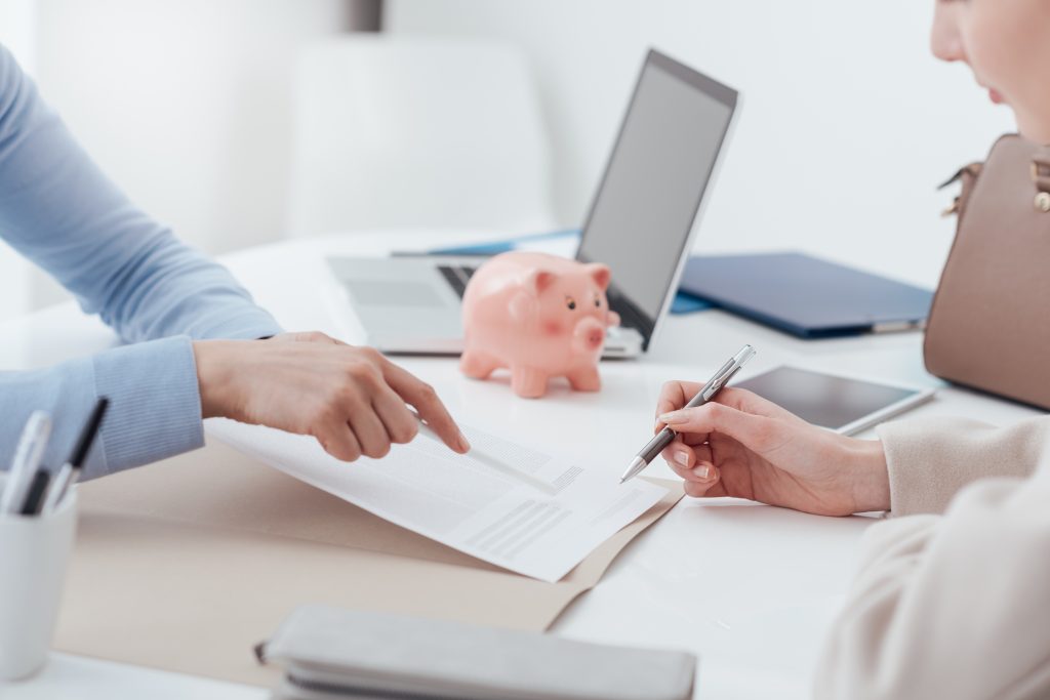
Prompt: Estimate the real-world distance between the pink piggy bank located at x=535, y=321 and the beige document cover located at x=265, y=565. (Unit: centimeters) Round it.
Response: 36 cm

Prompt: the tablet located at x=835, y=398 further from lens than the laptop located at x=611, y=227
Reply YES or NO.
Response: NO

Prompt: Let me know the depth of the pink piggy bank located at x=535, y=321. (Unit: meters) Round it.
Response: 1.37 m

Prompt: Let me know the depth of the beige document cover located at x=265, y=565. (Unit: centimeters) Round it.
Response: 107 cm

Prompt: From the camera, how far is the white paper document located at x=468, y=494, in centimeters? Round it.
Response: 116 cm

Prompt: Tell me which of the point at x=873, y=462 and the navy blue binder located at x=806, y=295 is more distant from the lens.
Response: The navy blue binder located at x=806, y=295

